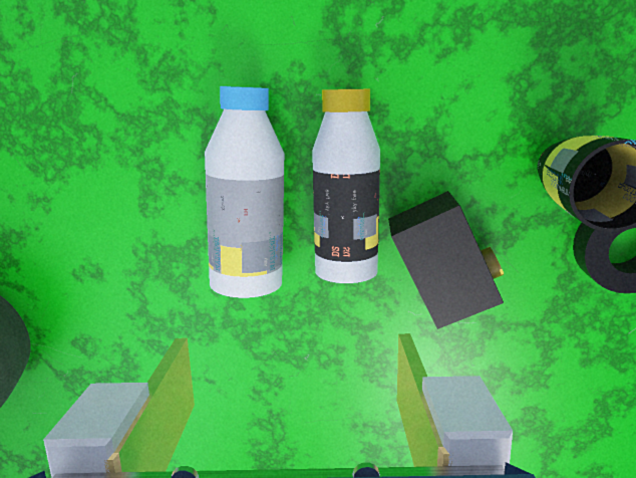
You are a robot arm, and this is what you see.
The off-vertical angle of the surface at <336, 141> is 64 degrees.
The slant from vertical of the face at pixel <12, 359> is 13 degrees.
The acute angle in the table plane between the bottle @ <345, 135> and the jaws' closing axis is 90 degrees.
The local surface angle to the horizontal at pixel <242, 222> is 10 degrees.
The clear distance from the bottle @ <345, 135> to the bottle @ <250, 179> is 0.7 inches.
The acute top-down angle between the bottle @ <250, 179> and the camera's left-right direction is 88 degrees.
